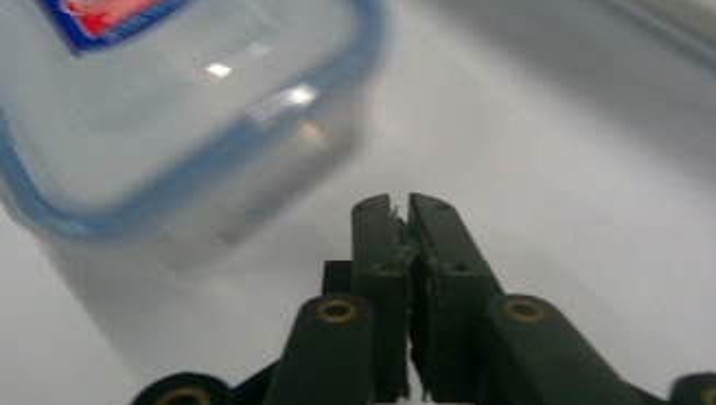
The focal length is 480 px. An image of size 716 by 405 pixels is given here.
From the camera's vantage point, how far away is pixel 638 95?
6.01 inches

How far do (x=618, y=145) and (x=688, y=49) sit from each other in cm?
4.6

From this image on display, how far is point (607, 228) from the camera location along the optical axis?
135mm

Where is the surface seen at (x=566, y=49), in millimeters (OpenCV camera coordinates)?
(71, -52, 163)

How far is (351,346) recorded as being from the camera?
0.063 m

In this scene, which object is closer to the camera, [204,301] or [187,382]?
[187,382]

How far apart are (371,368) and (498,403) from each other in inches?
0.75

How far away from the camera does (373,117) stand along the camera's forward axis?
0.511 feet

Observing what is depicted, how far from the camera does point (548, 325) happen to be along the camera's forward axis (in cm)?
6.7

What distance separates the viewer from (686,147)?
0.472ft

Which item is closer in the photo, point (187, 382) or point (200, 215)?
point (187, 382)

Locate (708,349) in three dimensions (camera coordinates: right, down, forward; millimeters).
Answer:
(89, 37, 119)

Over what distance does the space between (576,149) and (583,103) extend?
0.059 ft

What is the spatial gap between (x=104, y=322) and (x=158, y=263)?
2.1 centimetres

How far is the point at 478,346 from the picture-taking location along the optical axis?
71mm

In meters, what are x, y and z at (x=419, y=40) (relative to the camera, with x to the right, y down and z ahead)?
(0.022, -0.057, 0.168)

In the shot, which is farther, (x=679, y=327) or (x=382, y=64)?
(x=382, y=64)

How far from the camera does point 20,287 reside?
13.8cm

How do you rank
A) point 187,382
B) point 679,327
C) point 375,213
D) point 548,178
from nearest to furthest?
point 187,382
point 375,213
point 679,327
point 548,178

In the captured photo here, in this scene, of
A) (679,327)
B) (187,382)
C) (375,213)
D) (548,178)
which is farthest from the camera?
(548,178)

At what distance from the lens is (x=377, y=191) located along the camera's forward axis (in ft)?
0.473

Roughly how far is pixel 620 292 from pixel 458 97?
7.6cm

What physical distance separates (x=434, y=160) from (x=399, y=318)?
78 millimetres
